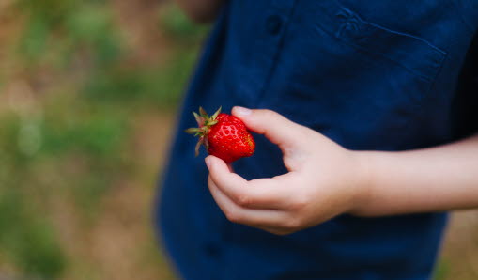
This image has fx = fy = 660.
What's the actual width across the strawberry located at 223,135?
About 2.5 cm.
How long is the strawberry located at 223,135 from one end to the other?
About 4.1 cm.
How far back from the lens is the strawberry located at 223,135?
About 37.2 cm.
